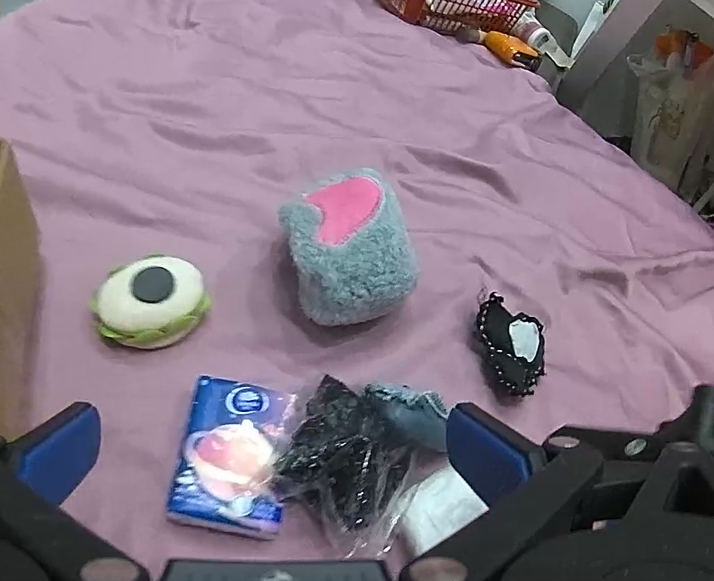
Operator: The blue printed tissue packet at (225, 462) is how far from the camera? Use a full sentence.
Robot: The z-distance from the camera to the blue printed tissue packet at (225, 462) is 24.1 cm.
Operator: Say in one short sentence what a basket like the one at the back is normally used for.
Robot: It is normally used for holding and carrying small items.
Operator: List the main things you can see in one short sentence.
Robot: A fuzzy plush cube, a round white-and-green plush, a small black item with a white patch, a printed packet, a crumpled black item in clear plastic and a basket are on a cloth.
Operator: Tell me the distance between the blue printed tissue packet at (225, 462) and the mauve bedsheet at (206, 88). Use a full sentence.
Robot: The direct distance between the blue printed tissue packet at (225, 462) and the mauve bedsheet at (206, 88) works out to 30.8 cm.
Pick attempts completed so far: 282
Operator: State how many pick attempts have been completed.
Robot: 282 pick attempts
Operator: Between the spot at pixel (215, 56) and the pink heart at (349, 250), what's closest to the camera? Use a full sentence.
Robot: Out of the spot at pixel (215, 56) and the pink heart at (349, 250), closest to the camera is the pink heart at (349, 250).
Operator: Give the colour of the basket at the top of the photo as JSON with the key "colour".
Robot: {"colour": "red"}
